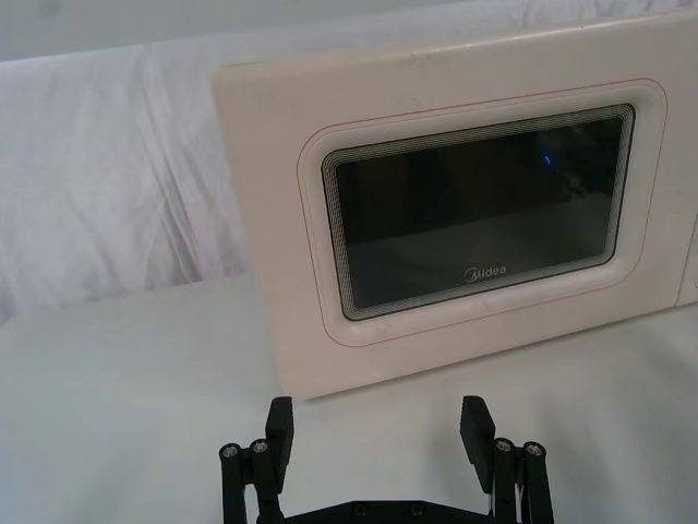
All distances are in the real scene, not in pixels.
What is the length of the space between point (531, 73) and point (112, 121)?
20.08 inches

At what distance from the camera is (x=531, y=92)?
0.28 metres

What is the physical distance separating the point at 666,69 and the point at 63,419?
0.55 meters

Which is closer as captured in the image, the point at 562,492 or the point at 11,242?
the point at 562,492

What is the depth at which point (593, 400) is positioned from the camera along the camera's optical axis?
0.32m

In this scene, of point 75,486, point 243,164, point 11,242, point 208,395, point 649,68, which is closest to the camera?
point 243,164

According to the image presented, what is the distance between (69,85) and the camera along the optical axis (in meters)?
0.53

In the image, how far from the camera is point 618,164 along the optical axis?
0.32m

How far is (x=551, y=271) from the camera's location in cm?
34.7

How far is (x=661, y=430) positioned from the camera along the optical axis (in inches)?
11.31

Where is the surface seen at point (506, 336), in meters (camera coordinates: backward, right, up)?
(-0.355, 0.127, -0.061)

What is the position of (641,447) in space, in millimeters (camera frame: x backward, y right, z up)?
(-278, 188, -120)

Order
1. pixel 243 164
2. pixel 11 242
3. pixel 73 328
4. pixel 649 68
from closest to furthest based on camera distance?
pixel 243 164 < pixel 649 68 < pixel 73 328 < pixel 11 242

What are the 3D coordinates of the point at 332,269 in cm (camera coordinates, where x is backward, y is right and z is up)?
(-29.4, -1.3, -0.4)

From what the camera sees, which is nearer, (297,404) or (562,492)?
(562,492)

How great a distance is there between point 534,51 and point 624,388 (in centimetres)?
25.0

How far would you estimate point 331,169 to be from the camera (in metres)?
0.27

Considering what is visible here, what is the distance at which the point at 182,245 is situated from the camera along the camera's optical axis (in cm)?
63.2

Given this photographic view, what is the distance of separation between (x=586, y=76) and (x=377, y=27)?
373 millimetres

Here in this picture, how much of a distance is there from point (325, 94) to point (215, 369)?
286 millimetres

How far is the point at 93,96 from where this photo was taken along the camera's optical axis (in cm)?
53.7

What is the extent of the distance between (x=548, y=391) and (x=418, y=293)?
12.6cm
